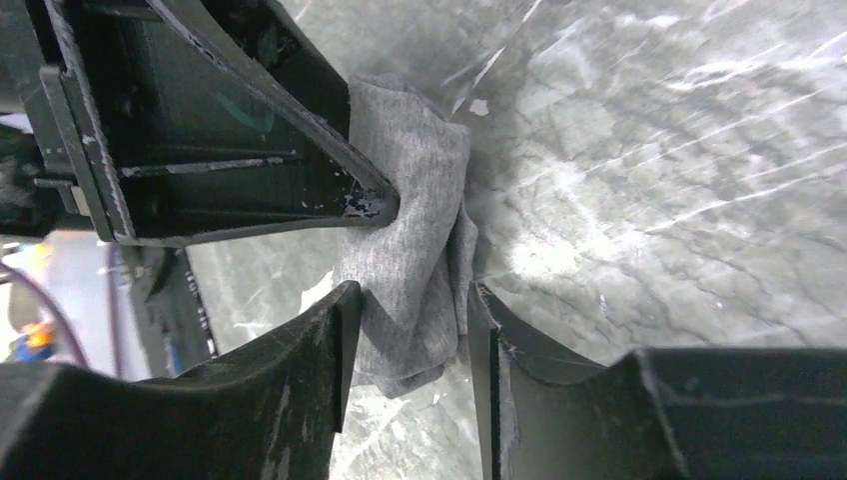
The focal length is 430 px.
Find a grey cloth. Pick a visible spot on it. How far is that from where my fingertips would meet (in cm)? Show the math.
Where the fingertips would meet: at (414, 292), depth ~ 14.9 cm
Grey cloth: at (407, 259), depth ~ 14.6 cm
Forward = object depth - fingertip depth = 14.6 - 14.9 = -0.3 cm
Right of the fingertips ~ -0.2 cm
Down from the fingertips ~ -1.1 cm
Distance = sqrt(forward**2 + right**2 + down**2) = sqrt((-0.3)**2 + (-0.2)**2 + (-1.1)**2) = 1.2 cm
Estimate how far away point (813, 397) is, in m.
0.033
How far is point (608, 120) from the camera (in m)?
0.136
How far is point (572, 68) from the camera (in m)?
0.144
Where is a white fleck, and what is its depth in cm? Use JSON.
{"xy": [477, 109], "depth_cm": 16.9}
